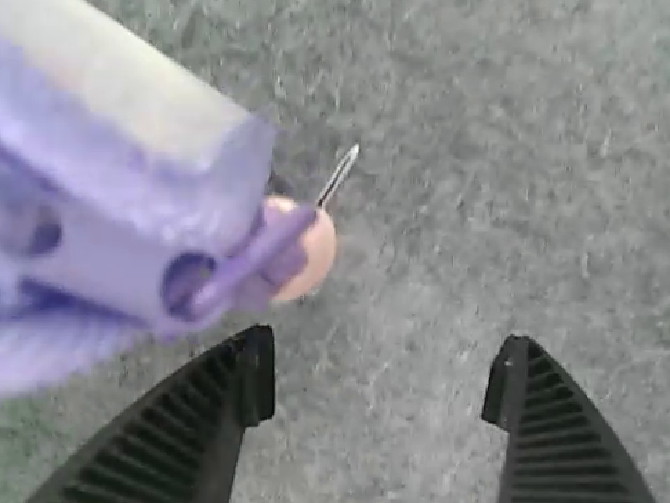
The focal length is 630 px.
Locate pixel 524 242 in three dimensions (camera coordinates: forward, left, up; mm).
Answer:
(254, -75, 4)

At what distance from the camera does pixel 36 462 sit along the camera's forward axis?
0.261 m

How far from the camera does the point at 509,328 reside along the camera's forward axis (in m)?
0.258

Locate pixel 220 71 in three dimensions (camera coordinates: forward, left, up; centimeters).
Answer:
(24.3, 4.5, 7.1)

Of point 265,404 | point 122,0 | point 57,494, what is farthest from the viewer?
point 122,0

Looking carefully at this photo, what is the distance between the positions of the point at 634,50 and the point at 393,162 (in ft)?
0.335

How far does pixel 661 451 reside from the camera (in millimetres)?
265

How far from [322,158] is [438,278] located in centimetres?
6.7

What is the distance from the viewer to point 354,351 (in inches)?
10.13

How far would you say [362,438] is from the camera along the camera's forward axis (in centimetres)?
26.2

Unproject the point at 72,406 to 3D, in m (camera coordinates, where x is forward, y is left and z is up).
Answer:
(0.257, 0.109, -0.064)

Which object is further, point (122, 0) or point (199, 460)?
point (122, 0)

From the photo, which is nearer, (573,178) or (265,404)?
(265,404)

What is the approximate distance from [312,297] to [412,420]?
0.215ft

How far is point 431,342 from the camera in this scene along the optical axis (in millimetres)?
258

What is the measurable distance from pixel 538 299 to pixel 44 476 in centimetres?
21.8

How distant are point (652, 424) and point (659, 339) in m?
0.035

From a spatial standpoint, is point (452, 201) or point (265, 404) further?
point (452, 201)

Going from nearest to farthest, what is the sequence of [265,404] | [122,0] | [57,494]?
[57,494]
[265,404]
[122,0]

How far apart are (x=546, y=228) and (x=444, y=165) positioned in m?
0.048

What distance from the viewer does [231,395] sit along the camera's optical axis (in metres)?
0.115

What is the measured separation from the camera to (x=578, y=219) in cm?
25.4

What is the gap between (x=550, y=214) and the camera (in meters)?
0.254
